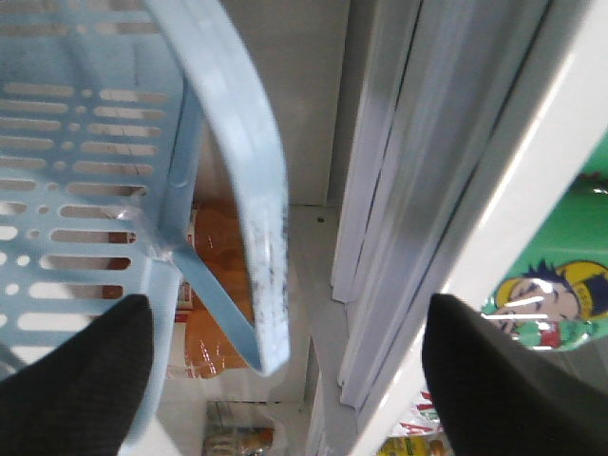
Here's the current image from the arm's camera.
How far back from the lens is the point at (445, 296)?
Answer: 0.113m
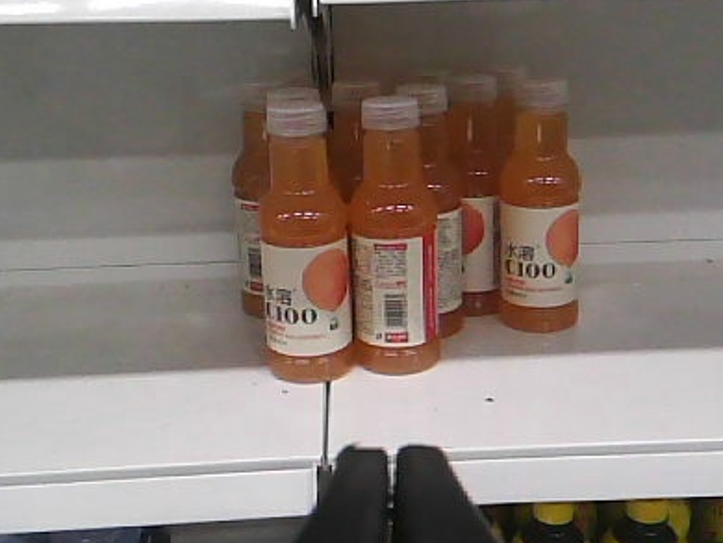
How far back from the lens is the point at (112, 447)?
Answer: 0.590m
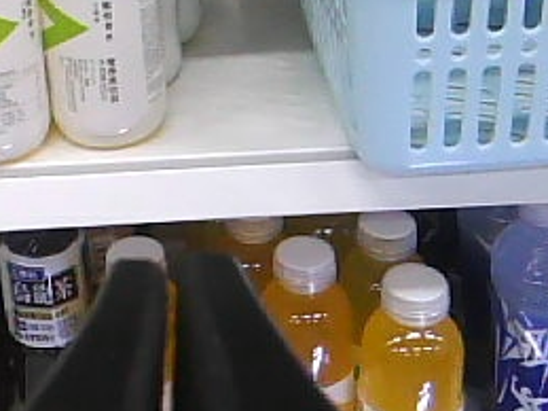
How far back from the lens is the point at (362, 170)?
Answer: 0.563m
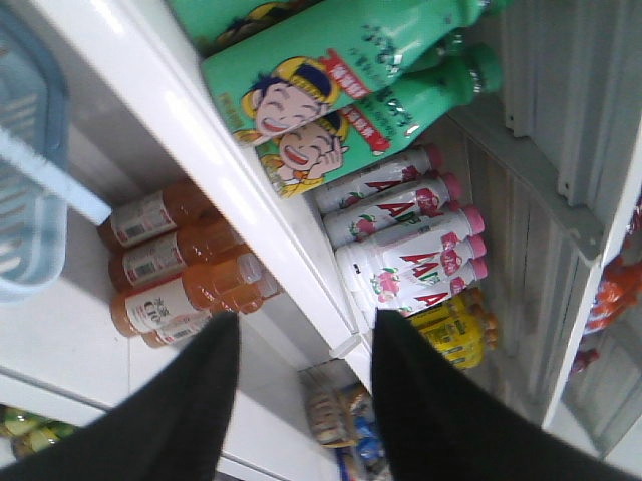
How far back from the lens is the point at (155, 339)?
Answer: 0.709m
